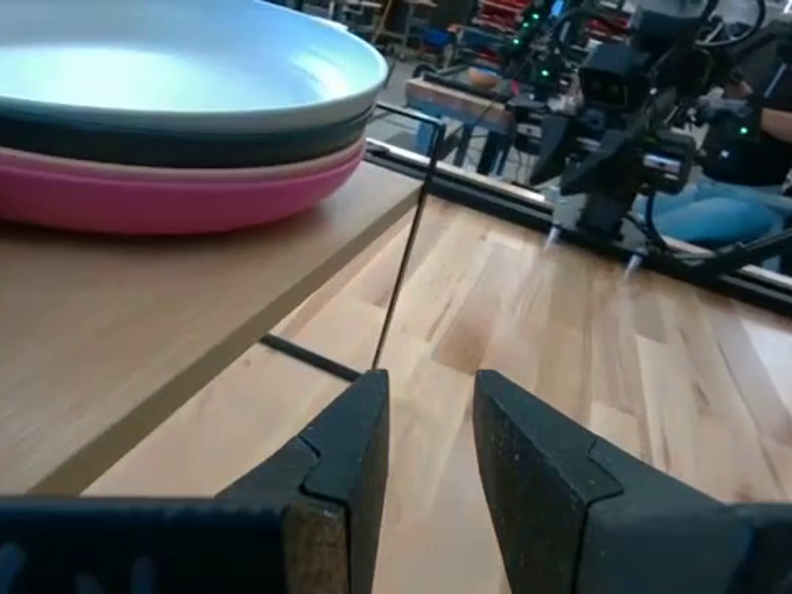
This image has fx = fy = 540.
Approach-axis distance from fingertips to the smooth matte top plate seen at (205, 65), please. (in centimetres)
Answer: 18.1cm from the fingertips.
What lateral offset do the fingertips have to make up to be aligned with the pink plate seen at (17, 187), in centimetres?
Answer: My estimate is 10.5cm to the left.
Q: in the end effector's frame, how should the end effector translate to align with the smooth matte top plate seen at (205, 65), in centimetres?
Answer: It needs 9.9cm to the left and 7.5cm up.
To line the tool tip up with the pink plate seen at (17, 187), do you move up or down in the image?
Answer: Direction: up.
